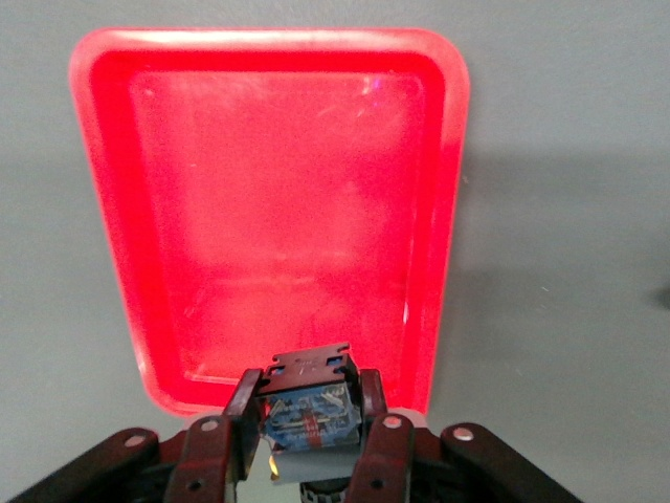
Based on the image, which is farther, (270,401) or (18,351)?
(18,351)

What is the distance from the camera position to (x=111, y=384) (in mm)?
432

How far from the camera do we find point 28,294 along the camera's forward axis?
393mm

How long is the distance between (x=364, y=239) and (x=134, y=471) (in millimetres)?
251

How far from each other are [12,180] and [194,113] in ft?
0.590

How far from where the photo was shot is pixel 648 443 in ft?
1.281

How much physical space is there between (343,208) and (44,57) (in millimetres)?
249

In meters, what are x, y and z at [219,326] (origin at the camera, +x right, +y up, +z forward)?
(-0.112, -0.067, 0.383)

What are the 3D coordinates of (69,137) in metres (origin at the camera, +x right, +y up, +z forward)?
(-0.215, 0.095, 0.322)

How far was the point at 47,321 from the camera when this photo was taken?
0.405 meters

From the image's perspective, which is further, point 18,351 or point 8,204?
point 18,351

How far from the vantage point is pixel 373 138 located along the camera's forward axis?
29.8cm

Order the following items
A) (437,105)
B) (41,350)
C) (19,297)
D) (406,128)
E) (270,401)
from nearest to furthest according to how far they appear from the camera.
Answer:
(270,401) → (437,105) → (406,128) → (19,297) → (41,350)

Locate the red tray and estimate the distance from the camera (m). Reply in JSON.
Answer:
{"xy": [105, 209], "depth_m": 0.313}

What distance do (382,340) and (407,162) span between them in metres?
0.161

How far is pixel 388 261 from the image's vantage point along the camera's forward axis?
0.338 metres

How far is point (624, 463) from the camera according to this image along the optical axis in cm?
40.4

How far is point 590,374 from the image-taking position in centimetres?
36.5
